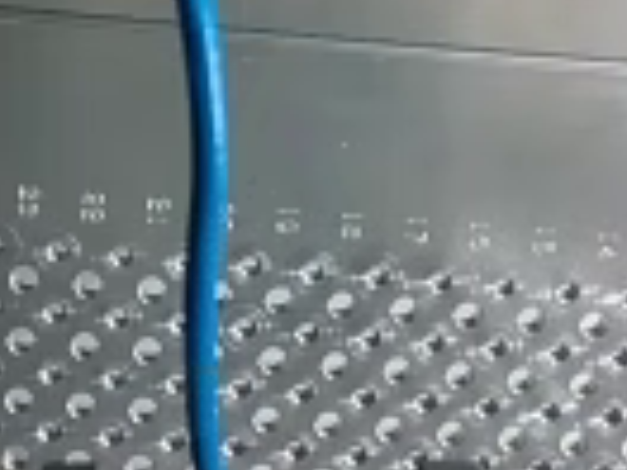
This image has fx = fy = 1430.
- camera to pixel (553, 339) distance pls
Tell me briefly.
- Somewhere near 45.6cm.
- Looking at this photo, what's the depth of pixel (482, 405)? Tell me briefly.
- That's 46.1cm.
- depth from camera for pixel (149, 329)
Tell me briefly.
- Pixel (149, 329) sits about 44.7cm away.
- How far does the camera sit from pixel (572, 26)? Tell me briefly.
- 43.5cm or so.
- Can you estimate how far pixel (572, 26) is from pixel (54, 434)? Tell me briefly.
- That's roughly 20.4cm.
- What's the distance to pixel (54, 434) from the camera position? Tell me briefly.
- The camera is 45.5cm from pixel (54, 434).
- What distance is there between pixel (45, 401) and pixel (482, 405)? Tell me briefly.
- That's roughly 14.0cm.
